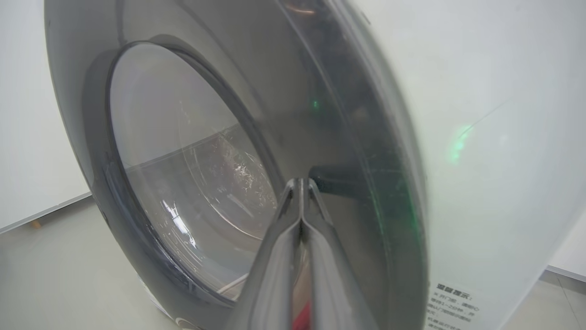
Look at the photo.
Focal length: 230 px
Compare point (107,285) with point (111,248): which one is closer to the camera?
point (107,285)
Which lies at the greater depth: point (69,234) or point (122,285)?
point (69,234)
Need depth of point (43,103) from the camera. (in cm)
61.5
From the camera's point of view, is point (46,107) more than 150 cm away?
no
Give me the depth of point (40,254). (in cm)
64.2
